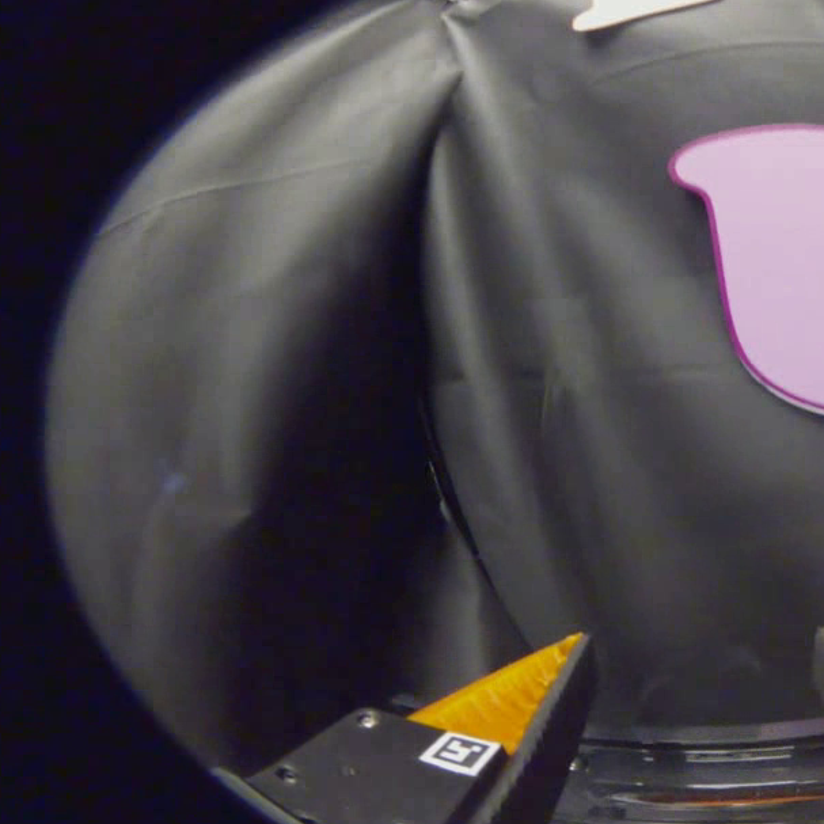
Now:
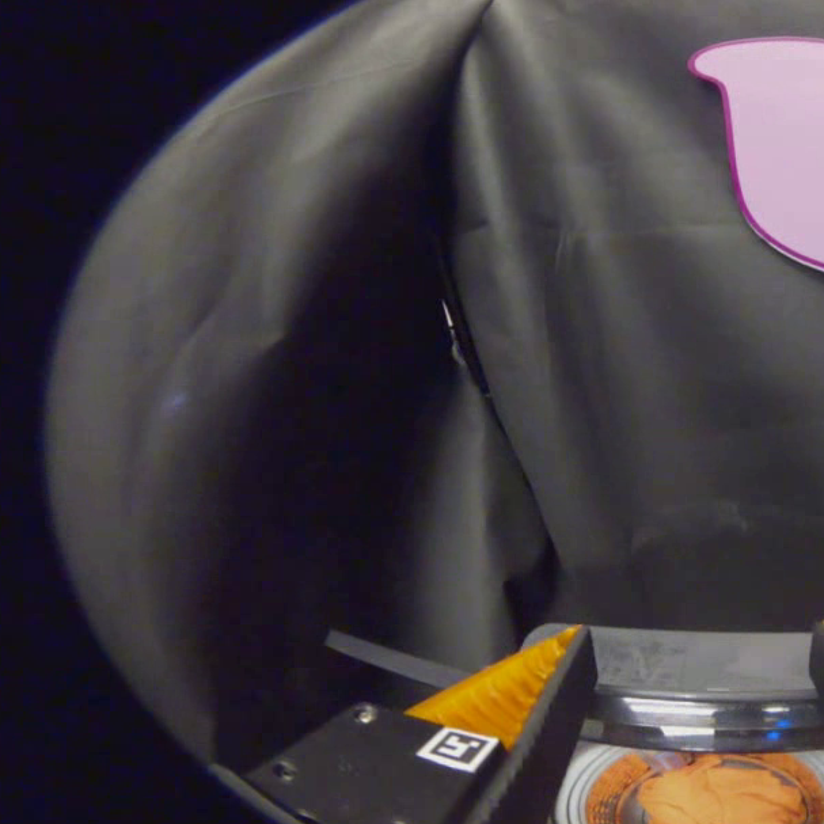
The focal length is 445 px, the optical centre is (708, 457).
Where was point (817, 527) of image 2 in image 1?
out of view
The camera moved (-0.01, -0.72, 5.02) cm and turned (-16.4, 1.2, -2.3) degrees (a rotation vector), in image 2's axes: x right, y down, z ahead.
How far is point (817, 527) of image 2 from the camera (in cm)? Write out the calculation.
Same point in image 1: out of view, so can't triangulate
Estimated depth ≈ 40.9 cm
